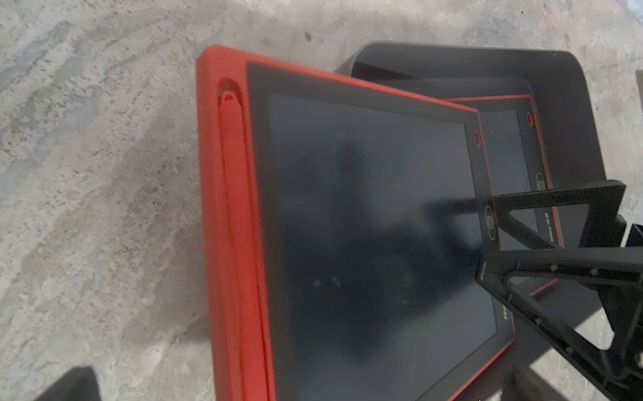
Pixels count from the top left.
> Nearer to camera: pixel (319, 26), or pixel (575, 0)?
pixel (319, 26)
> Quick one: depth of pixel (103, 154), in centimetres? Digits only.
16.7
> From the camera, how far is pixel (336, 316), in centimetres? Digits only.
13.8
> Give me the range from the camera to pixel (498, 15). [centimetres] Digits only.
36.1
